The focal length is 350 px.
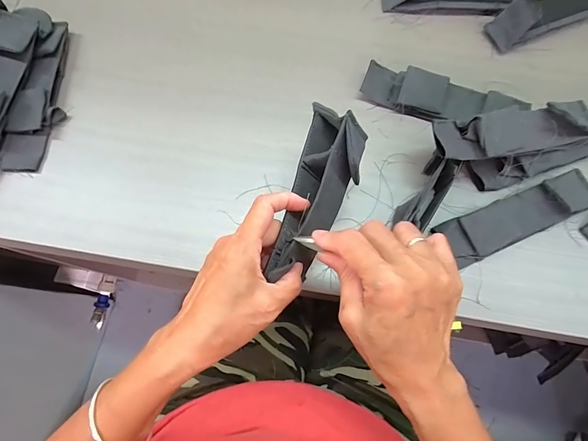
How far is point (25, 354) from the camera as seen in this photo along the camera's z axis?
635 mm

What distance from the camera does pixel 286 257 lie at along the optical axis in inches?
10.98

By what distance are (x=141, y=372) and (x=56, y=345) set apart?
2.051ft

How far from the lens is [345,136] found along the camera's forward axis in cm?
29.5

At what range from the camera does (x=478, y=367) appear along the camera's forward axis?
95.1 cm

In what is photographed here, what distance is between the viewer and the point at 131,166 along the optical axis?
423mm

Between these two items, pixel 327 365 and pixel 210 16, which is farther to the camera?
pixel 210 16

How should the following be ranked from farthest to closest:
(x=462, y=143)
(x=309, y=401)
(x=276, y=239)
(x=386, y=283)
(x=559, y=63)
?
(x=559, y=63) > (x=462, y=143) > (x=309, y=401) > (x=276, y=239) > (x=386, y=283)

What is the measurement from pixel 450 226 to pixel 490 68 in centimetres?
22.7

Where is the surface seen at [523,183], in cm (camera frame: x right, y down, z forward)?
(25.8, -4.2, 38.7)

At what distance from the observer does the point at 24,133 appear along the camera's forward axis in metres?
0.399

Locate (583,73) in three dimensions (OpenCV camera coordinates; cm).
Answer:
(37.0, -18.8, 43.8)

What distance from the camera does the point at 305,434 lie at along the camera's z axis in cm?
27.8

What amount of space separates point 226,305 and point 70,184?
28.9 centimetres

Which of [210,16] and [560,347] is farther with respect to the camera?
[560,347]

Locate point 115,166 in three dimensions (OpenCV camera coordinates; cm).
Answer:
(-21.4, -6.4, 41.9)

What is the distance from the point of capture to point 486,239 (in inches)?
14.17

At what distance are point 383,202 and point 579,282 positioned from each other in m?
0.227

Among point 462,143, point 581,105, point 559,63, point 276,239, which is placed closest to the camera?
point 276,239

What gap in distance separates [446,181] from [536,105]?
16.0 centimetres

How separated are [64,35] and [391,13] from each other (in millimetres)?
421

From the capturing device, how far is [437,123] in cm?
34.8

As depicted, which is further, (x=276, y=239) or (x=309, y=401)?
(x=309, y=401)
